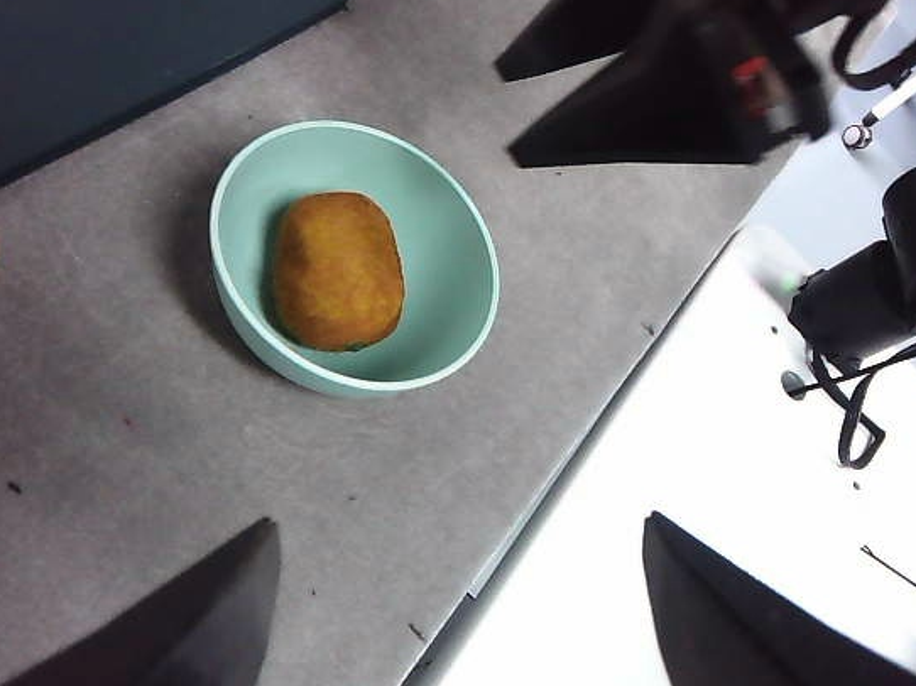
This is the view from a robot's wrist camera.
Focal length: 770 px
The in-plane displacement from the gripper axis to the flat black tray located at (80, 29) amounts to 0.172 m left and 0.086 m up.
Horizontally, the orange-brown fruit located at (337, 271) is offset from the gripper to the left.
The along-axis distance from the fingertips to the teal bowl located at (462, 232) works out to 0.239 m.
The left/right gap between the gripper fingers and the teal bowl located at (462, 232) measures 0.002 m left.
